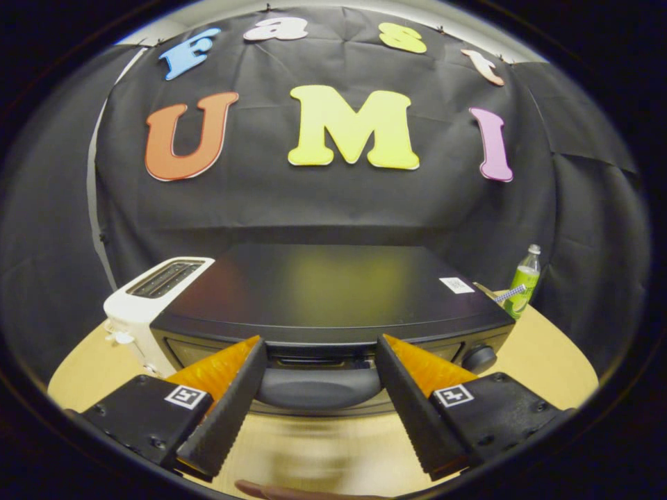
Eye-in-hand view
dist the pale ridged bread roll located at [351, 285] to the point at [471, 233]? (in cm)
The camera can't see the pale ridged bread roll from here.
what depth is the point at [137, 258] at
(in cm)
That's 51.7 cm.
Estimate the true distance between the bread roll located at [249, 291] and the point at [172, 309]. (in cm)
This image doesn't seem to have a bread roll in it.
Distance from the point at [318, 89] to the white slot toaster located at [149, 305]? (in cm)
It's about 69.6 cm.
